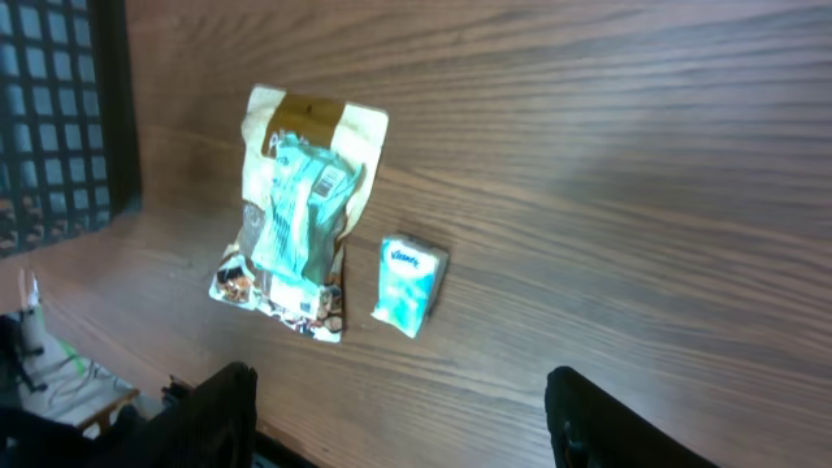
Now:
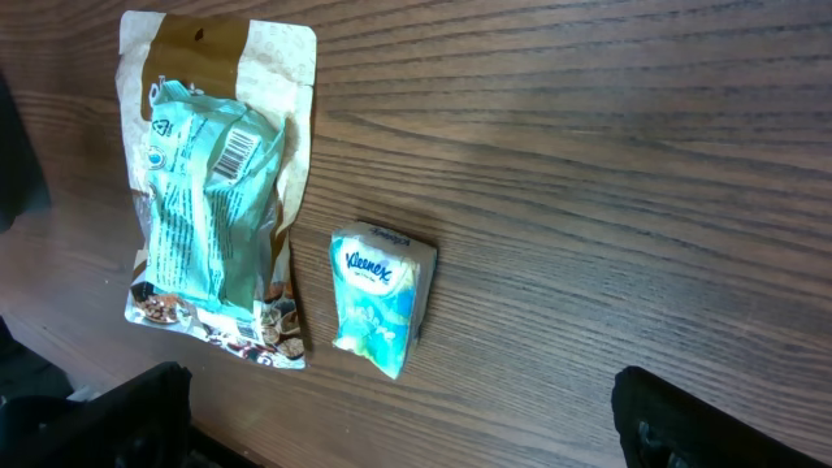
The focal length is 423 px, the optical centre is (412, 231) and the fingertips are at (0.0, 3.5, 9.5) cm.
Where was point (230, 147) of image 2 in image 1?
[325, 178]
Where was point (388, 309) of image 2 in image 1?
[416, 287]
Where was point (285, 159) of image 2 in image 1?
[355, 190]
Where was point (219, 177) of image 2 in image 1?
[316, 195]
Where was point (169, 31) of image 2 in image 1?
[289, 103]
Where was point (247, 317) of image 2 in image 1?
[315, 291]
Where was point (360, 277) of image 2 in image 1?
[399, 266]
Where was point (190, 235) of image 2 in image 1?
[287, 232]
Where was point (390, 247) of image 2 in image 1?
[420, 248]
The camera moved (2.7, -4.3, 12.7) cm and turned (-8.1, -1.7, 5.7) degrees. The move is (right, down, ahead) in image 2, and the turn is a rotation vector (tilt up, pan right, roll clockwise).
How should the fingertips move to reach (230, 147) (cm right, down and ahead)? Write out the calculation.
Same point in image 1: (325, 178)
Lens distortion: small
Without the rotation = (325, 178) rotated by (8.1, 1.7, -5.7) degrees = (328, 125)
Disparity in x = 328 − 230 = 98 px
Pixels from centre = 328 − 412 = -84 px
Depth = (focal length × move right − pixels from centre × move ahead) ÷ disparity = (423 × 2.7 − (-84) × 12.7) ÷ 98 = (1142.1 − (-1066.8)) ÷ 98 = 2208.9 ÷ 98 = 22.5 cm
Right of the camera = (x − centre x) × depth ÷ focal length = (230 − 412) × 22.5 ÷ 423 = -9.7 cm
Down from the camera = (y − centre y) × depth ÷ focal length = (147 − 231) × 22.5 ÷ 423 = -4.5 cm
From the fingertips = (right, down, depth) − fingertips = (-9.7, -4.5, 22.5) − (0.0, 3.5, 9.5) = (-9.7, -8.0, 13.0) cm
If I closed now, would that point be between the fingertips? no
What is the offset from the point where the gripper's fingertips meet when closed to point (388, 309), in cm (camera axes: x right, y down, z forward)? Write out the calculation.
Same point in image 1: (416, 287)
Lens distortion: small
Without the rotation = (416, 287) rotated by (8.1, 1.7, -5.7) degrees = (431, 226)
Disparity in y = 226 − 309 = -83 px
Pixels from centre = 226 − 231 = -5 px
Depth = (focal length × move down − pixels from centre × move ahead) ÷ disparity = (423 × (-4.3) − (-5) × 12.7) ÷ (-83) = (-1818.9 − (-63.5)) ÷ (-83) = -1755.4 ÷ (-83) = 21.1 cm
Right of the camera = (x − centre x) × depth ÷ focal length = (388 − 412) × 21.1 ÷ 423 = -1.2 cm
Down from the camera = (y − centre y) × depth ÷ focal length = (309 − 231) × 21.1 ÷ 423 = 3.9 cm
From the fingertips = (right, down, depth) − fingertips = (-1.2, 3.9, 21.1) − (0.0, 3.5, 9.5) = (-1.2, 0.4, 11.6) cm
If I closed now, would that point be between the fingertips? no
